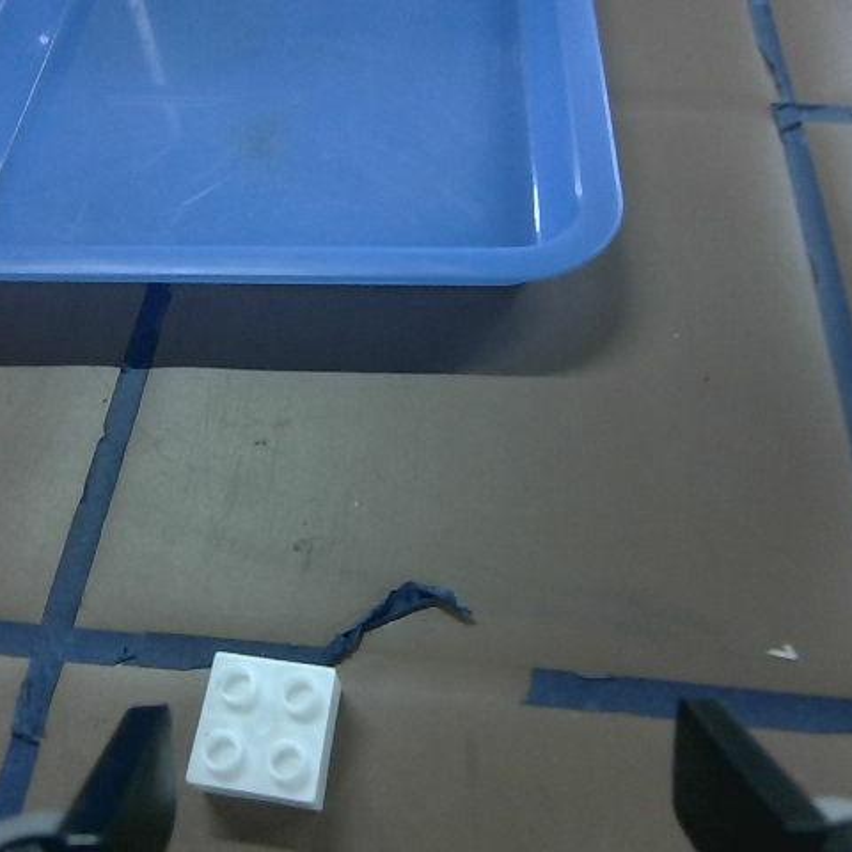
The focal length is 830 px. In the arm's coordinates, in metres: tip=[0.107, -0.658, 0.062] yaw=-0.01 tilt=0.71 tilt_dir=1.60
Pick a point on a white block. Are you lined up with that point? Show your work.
White block: pixel (267, 728)
Going straight down, the gripper lands at: (415, 786)
Offset right in the picture ≈ -0.036 m
Offset up in the picture ≈ 0.010 m
Picture right, in the arm's axes = (cos(yaw), sin(yaw)) = (cos(-0.01), sin(-0.01)) = (1.000, -0.010)
Picture up, in the arm's axes = (-sin(yaw), cos(yaw)) = (0.010, 1.000)
Move = offset right * picture right + offset up * picture up = -0.036 * (1.000, -0.010) + 0.010 * (0.010, 1.000) = (-0.036, 0.010) m
Target = tip + move = (0.107, -0.658) + (-0.036, 0.010) = (0.071, -0.648) m
Distance to move = sqrt((-0.036)^2 + 0.010^2) = 0.037 m
Lined up (within 0.02 m)? 0.037 >= 0.02, so no
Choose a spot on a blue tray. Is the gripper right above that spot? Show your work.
Blue tray: pixel (93, 141)
Going straight down, the gripper lands at: (415, 786)
Offset right in the picture ≈ -0.124 m
Offset up in the picture ≈ 0.254 m
Picture right, in the arm's axes = (cos(yaw), sin(yaw)) = (cos(-0.01), sin(-0.01)) = (1.000, -0.010)
Picture up, in the arm's axes = (-sin(yaw), cos(yaw)) = (0.010, 1.000)
Move = offset right * picture right + offset up * picture up = -0.124 * (1.000, -0.010) + 0.254 * (0.010, 1.000) = (-0.121, 0.255) m
Target = tip + move = (0.107, -0.658) + (-0.121, 0.255) = (-0.014, -0.403) m
Distance to move = sqrt((-0.121)^2 + 0.255^2) = 0.282 m
Lined up (within 0.02 m)? 0.282 >= 0.02, so no
